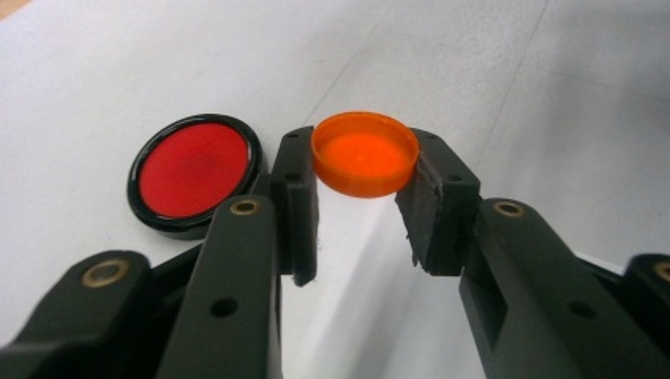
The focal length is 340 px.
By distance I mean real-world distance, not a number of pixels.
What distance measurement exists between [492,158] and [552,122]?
1.55 inches

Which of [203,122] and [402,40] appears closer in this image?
[203,122]

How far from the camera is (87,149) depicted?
0.660 feet

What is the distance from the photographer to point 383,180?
0.254ft

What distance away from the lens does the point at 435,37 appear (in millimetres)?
216

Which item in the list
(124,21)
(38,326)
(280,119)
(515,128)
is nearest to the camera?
(38,326)

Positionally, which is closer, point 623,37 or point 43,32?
point 623,37

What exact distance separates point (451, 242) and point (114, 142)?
0.205 metres

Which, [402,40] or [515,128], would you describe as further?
[402,40]

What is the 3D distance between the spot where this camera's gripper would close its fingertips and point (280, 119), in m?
0.101

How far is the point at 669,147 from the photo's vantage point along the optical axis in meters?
0.159

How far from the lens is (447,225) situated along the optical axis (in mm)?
70

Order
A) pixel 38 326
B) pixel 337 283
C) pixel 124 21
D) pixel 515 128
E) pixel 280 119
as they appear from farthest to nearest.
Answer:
pixel 124 21, pixel 280 119, pixel 515 128, pixel 337 283, pixel 38 326

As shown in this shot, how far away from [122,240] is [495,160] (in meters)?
0.186

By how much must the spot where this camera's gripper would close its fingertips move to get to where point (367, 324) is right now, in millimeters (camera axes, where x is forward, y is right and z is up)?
(28, 8, -58)

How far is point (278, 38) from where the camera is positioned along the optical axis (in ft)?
0.765

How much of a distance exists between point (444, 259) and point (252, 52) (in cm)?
20.4

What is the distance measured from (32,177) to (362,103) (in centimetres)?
19.3

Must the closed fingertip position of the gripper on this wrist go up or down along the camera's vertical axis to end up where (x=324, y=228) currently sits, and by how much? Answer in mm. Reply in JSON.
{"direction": "down", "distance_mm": 22}

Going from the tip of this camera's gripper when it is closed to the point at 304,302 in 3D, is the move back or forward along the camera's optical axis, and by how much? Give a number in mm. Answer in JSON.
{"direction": "forward", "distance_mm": 35}

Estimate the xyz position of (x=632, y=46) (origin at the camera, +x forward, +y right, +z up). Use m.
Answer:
(0.193, 0.169, 0.081)

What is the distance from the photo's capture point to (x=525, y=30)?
0.210m

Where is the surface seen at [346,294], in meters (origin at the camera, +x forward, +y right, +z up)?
(0.142, 0.005, -0.043)

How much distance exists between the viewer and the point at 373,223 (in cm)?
15.7

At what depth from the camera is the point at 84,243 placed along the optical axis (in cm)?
16.9

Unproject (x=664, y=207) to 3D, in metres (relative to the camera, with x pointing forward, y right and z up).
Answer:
(0.145, 0.140, -0.008)

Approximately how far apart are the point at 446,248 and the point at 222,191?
117 millimetres
